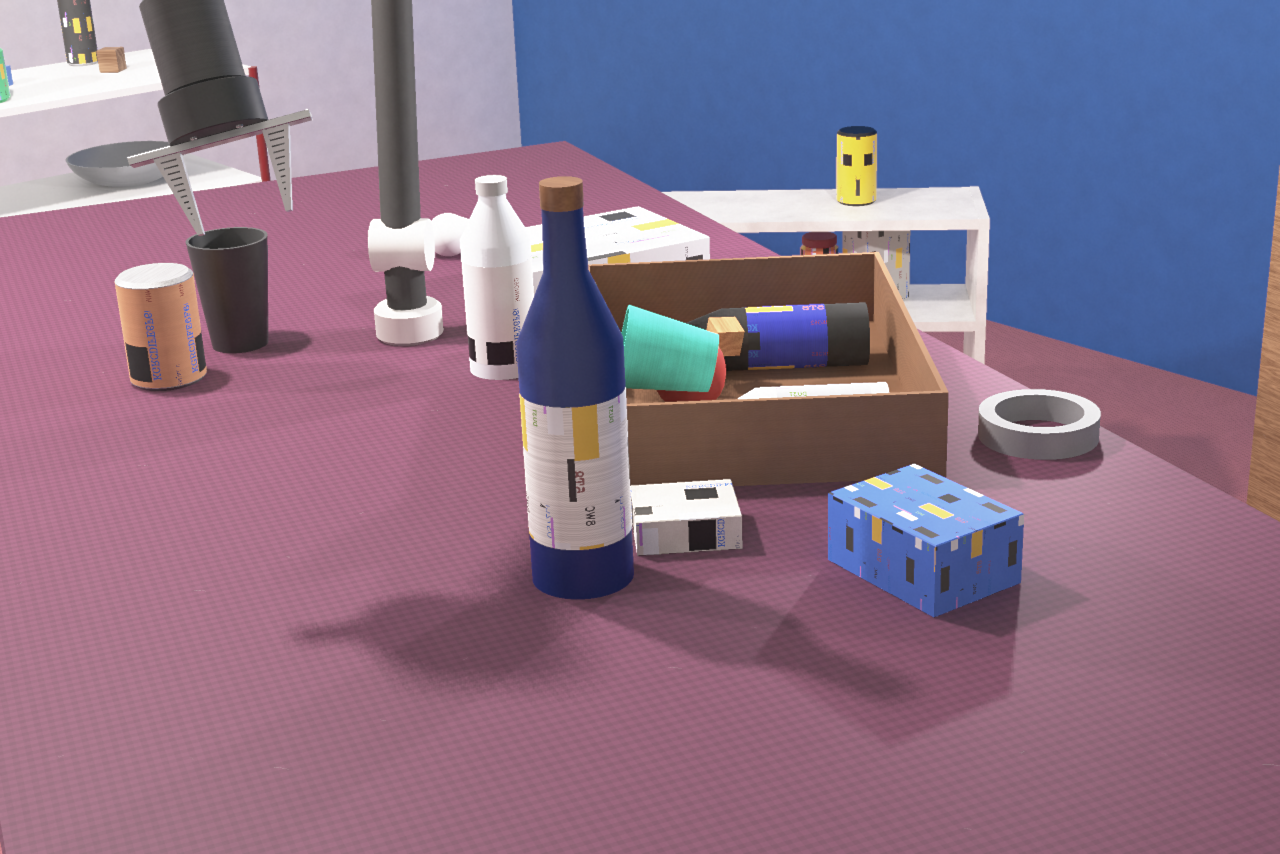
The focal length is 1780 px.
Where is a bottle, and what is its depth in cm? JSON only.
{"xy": [798, 336], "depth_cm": 167.5}
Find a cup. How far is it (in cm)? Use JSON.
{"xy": [232, 286], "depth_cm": 179.1}
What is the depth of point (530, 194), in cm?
237.6
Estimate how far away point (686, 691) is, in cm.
116.5
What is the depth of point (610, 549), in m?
1.284
